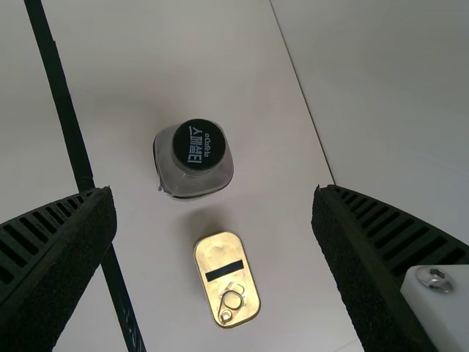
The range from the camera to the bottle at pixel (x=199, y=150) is 8 inches.
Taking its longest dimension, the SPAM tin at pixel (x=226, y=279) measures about 4 inches.
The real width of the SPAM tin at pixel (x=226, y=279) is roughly 2 inches.
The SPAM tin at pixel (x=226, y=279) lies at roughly 12 inches from the camera.
